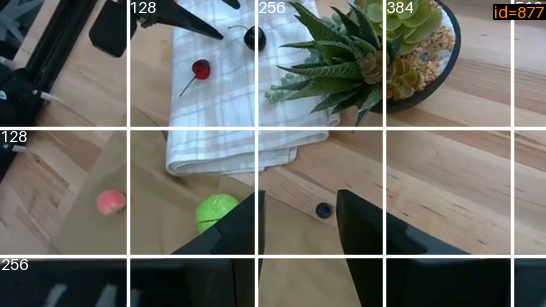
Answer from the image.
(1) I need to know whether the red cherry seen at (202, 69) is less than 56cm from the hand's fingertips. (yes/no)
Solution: yes
